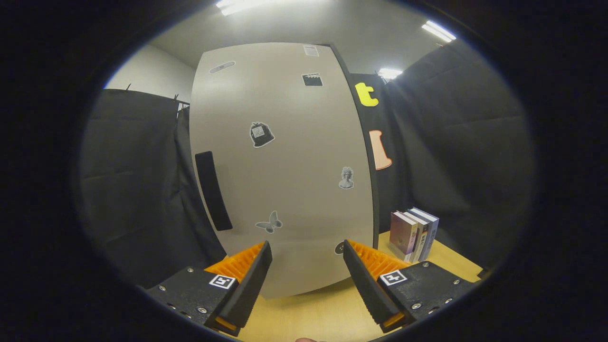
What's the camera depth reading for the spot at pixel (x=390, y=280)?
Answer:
From where the picture was taken, the spot at pixel (x=390, y=280) is about 6.4 cm away.
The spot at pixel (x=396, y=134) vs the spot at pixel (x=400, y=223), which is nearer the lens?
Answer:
Of the spot at pixel (x=396, y=134) and the spot at pixel (x=400, y=223), the lower depth value goes to the spot at pixel (x=400, y=223).
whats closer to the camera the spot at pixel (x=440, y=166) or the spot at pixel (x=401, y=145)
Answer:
Comparing the spot at pixel (x=440, y=166) and the spot at pixel (x=401, y=145), the smaller distance from the camera belongs to the spot at pixel (x=440, y=166).
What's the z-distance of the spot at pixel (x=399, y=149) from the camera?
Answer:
Measured from the camera, the spot at pixel (x=399, y=149) is 95.2 cm away.
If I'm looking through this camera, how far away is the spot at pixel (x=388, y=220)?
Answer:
The spot at pixel (x=388, y=220) appears at a camera distance of 93.3 cm.
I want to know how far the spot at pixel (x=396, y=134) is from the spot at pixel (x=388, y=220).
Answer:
Between the spot at pixel (x=396, y=134) and the spot at pixel (x=388, y=220), the distance is 70.6 cm.
